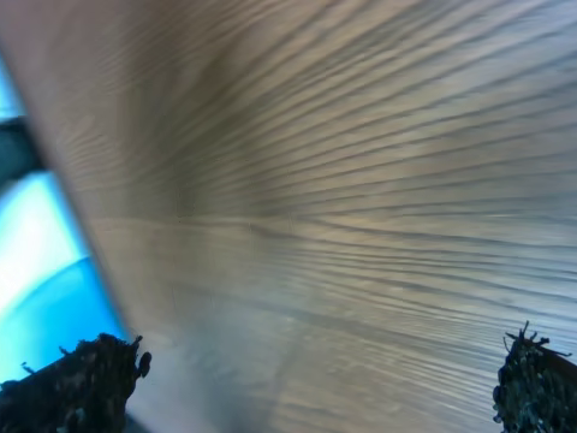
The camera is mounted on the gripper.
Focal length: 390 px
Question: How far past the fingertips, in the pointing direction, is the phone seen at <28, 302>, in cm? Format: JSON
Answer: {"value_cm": 5.4}

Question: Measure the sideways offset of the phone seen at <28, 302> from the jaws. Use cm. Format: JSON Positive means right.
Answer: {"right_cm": -11.8}

